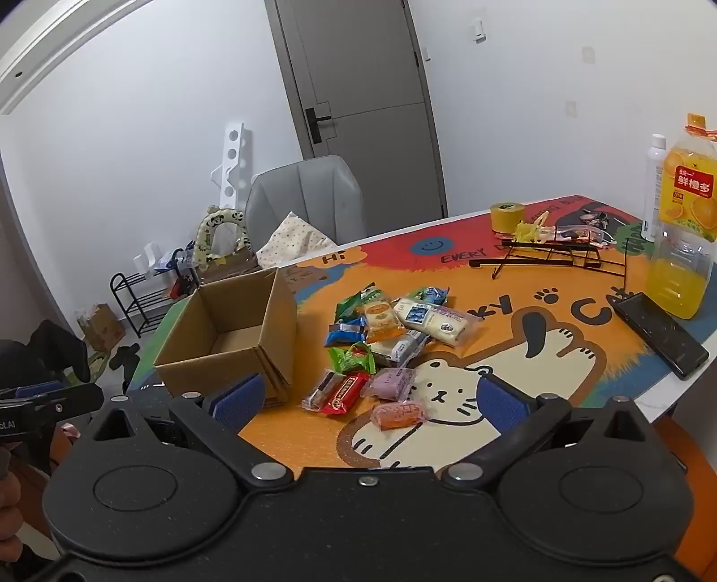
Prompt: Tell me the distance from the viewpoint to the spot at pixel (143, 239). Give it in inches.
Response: Looks like 79.0 in.

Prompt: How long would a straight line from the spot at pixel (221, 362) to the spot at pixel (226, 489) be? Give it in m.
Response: My estimate is 0.343 m.

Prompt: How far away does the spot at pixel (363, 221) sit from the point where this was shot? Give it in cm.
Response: 121.7 cm or so.

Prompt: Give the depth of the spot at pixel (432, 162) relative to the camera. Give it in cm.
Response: Estimated at 214.7 cm.

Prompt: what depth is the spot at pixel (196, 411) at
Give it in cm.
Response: The camera is 7.8 cm from the spot at pixel (196, 411).

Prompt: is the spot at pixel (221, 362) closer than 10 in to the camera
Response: no

